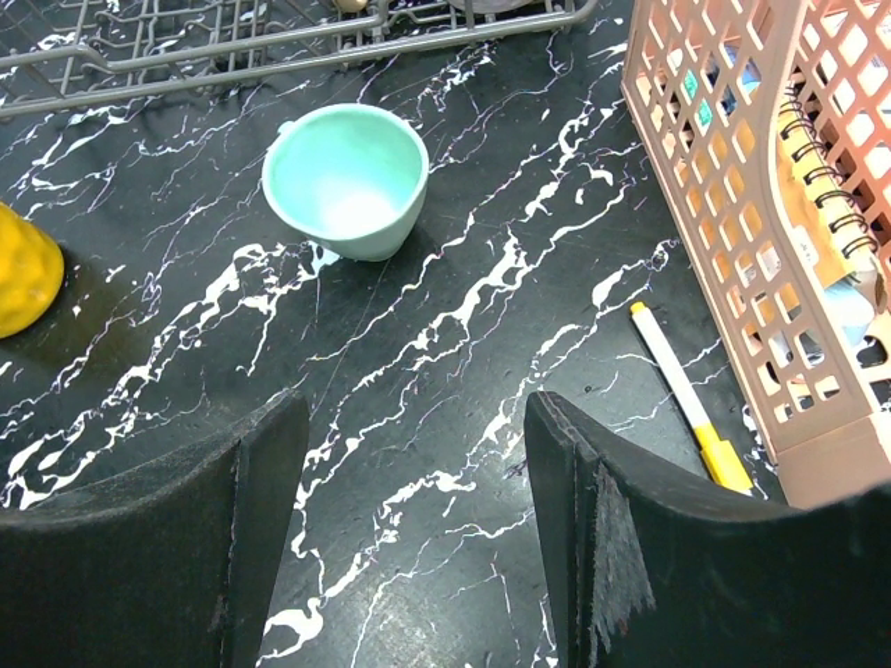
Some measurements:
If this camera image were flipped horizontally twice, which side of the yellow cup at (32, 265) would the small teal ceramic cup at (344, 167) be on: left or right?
right
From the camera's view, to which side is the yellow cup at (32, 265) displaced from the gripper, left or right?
left
